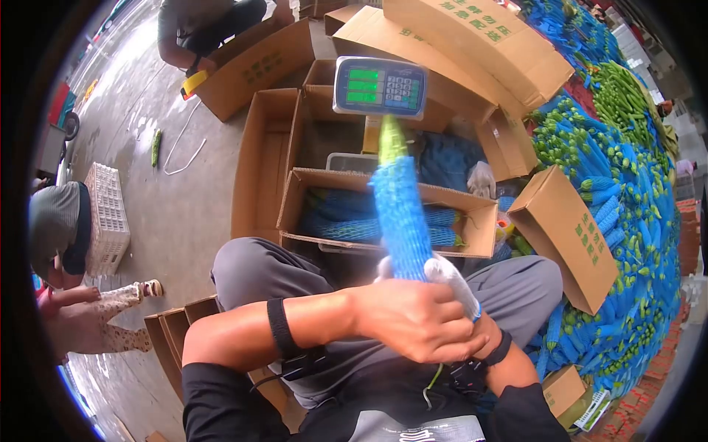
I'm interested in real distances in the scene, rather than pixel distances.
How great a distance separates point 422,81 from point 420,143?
0.35 metres

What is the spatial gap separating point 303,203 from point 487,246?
1.774 feet

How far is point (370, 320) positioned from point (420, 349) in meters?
0.06

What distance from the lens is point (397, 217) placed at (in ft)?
0.93

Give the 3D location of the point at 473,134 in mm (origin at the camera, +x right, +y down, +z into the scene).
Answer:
(426, -389, 849)

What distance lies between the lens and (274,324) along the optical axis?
0.21m

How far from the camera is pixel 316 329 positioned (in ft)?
0.74

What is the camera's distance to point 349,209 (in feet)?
2.06

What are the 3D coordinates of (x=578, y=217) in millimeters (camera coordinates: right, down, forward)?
(657, -25, 503)

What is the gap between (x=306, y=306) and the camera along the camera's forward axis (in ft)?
0.77

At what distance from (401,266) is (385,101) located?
442 mm

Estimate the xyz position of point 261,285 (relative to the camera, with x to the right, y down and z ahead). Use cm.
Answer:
(-14.7, 7.8, 26.1)

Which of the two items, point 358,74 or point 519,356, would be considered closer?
point 519,356

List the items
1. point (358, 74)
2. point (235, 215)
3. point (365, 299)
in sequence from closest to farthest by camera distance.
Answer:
point (365, 299), point (358, 74), point (235, 215)

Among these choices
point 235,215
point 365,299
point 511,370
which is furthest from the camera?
point 235,215

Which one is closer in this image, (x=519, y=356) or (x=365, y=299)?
(x=365, y=299)

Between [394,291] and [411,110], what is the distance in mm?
485

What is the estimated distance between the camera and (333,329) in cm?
23.0

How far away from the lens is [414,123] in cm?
83.4

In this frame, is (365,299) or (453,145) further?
(453,145)

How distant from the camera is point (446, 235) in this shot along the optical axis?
0.69 meters

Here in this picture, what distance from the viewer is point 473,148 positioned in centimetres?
85.5

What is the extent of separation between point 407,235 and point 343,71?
468 mm
